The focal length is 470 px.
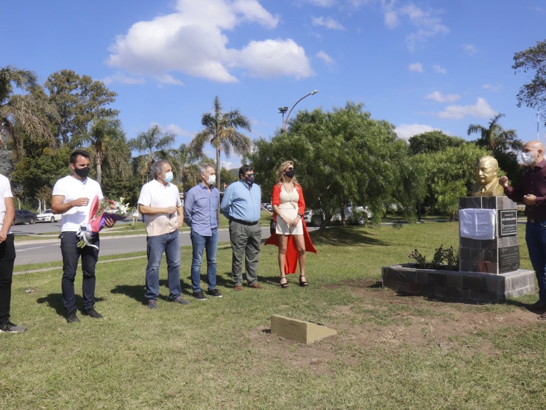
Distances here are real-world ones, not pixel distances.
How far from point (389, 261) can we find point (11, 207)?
829 centimetres

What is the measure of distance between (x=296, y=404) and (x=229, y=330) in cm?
188

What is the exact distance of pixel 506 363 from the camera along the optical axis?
3759 mm

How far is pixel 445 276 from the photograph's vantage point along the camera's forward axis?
20.7 feet

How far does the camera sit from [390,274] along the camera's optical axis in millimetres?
6942

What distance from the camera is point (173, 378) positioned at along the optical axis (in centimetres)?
367

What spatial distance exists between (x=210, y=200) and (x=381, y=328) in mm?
3121

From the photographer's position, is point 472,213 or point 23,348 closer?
point 23,348

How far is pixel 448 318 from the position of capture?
5166 mm

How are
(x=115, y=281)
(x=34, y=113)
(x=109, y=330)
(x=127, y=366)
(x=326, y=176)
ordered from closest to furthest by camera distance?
(x=127, y=366), (x=109, y=330), (x=115, y=281), (x=326, y=176), (x=34, y=113)

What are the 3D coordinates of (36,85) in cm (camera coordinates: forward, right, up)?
(2166, -1095, 551)

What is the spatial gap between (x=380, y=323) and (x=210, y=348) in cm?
188

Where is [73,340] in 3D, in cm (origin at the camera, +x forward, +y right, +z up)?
(467, -199, -135)

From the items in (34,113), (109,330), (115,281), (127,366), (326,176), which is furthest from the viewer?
(34,113)

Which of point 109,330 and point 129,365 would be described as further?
point 109,330

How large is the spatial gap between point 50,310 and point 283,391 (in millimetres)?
3856

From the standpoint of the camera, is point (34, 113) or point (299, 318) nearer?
point (299, 318)

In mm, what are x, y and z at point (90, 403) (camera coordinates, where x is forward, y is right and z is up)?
(3256, -1273, -1380)

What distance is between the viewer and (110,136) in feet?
111

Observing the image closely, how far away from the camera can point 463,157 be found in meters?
28.1

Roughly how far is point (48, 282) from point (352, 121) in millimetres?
10722

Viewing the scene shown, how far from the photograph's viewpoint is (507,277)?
5787 millimetres

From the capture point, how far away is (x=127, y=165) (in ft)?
117
